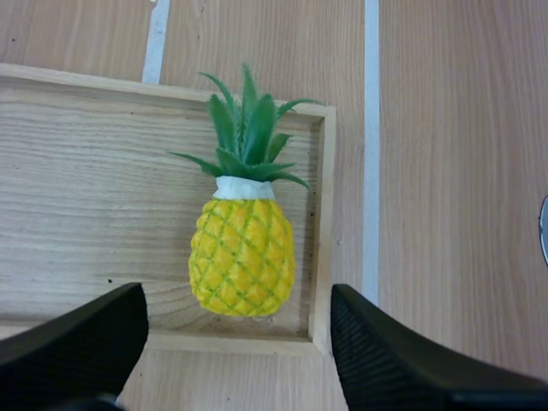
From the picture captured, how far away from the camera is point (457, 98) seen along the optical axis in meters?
0.263

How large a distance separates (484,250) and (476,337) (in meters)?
0.064

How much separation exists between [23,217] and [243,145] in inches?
5.83

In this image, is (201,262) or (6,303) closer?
(201,262)

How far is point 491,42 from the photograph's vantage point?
0.274 m

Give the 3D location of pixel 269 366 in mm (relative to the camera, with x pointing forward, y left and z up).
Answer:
(216, 5, -103)

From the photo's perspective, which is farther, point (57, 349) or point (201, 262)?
point (201, 262)

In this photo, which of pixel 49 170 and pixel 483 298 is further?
pixel 483 298

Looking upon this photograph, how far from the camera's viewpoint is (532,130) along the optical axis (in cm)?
26.7

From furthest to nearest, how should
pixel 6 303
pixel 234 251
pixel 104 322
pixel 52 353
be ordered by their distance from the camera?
1. pixel 6 303
2. pixel 234 251
3. pixel 104 322
4. pixel 52 353

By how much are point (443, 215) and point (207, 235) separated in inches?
7.02

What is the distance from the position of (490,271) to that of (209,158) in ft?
0.724

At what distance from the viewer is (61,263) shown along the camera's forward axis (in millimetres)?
202

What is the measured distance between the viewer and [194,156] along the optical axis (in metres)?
0.221

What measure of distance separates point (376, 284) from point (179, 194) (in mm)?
148

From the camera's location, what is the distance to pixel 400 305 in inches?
9.17

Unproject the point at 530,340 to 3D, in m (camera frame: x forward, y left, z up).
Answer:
(0.242, -0.187, -0.097)

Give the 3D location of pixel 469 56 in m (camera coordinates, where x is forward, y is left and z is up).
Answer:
(0.270, -0.159, 0.126)

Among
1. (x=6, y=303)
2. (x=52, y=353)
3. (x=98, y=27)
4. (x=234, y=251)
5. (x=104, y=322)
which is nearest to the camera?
(x=52, y=353)

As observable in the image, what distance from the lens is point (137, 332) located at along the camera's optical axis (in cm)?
11.0

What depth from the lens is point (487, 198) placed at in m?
0.253

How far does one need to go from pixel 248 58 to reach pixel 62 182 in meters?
0.154

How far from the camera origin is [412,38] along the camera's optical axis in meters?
0.266
